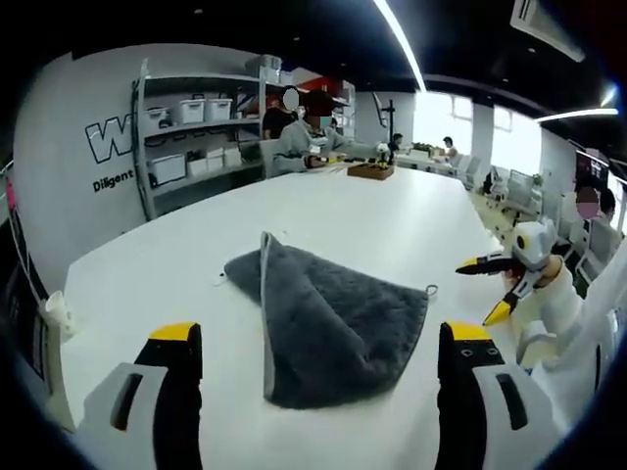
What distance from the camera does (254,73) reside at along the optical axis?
209.4cm

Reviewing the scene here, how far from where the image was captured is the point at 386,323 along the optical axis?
0.897 feet

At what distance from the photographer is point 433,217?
686mm

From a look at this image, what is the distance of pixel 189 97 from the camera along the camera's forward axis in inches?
70.99

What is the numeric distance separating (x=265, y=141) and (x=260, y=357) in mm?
1694

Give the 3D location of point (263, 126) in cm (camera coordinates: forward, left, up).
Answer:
(195.7, 58.3, 116.2)

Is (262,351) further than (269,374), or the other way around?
(262,351)

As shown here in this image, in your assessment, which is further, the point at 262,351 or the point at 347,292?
the point at 347,292

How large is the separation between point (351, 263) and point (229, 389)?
0.340 meters

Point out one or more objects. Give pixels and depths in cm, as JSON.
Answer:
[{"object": "folded grey towel", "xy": [327, 323], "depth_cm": 24.1}, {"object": "long white table", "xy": [392, 214], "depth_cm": 70.2}]

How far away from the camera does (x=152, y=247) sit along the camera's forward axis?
49.3 cm

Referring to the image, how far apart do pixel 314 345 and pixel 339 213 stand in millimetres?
528

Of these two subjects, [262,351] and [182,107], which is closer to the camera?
[262,351]

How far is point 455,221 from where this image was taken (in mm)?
659

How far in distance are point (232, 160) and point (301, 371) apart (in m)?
2.664

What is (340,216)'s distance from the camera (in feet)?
2.236

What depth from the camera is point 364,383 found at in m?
0.181

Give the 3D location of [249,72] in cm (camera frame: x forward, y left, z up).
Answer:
(213.9, 95.8, 228.4)
